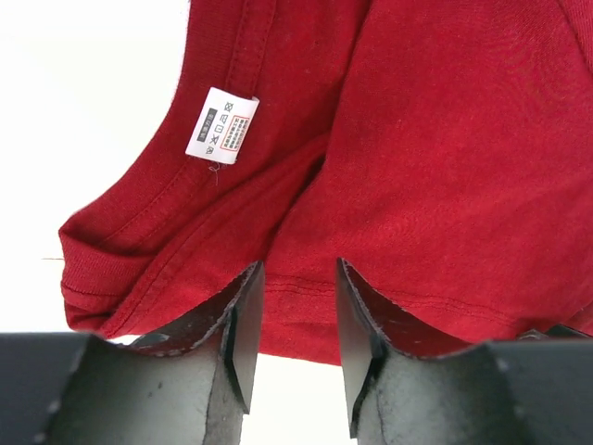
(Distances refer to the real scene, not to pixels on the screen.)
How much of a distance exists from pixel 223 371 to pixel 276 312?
0.343ft

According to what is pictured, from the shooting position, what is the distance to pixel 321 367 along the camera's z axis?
0.694ft

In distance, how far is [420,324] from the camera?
0.285 feet

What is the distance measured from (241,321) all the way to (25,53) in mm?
106

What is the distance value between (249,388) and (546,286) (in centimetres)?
19.4

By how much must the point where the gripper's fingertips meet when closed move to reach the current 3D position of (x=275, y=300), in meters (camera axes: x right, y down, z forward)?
(-0.011, 0.018, 0.023)

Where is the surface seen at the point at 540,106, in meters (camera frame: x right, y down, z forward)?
(0.100, -0.049, 0.151)

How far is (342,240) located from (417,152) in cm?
5.0

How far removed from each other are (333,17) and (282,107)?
3.5 centimetres

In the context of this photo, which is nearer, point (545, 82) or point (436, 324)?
point (545, 82)

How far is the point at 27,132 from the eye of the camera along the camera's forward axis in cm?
12.0

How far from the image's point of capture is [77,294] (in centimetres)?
13.8

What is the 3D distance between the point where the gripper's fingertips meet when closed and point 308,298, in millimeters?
34

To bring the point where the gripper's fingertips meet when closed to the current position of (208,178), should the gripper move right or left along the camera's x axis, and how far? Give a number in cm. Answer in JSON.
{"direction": "left", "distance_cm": 3.4}

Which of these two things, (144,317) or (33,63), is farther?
(144,317)

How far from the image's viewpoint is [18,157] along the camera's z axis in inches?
4.82

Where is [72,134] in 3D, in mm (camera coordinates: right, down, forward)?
(-79, -31, 124)

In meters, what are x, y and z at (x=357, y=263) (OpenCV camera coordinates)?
(0.027, 0.019, 0.175)

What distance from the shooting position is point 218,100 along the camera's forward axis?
0.389ft

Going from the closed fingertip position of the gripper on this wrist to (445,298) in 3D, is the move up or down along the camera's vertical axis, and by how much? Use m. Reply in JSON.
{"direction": "down", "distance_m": 0.024}

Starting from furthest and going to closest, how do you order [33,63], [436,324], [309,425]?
[309,425] → [436,324] → [33,63]

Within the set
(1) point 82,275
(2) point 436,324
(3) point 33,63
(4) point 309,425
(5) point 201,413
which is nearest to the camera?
(5) point 201,413

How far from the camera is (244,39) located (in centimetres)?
12.1

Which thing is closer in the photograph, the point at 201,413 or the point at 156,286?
the point at 201,413

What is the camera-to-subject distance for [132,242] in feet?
0.464

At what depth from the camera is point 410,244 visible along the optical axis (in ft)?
0.578

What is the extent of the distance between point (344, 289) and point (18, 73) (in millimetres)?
123
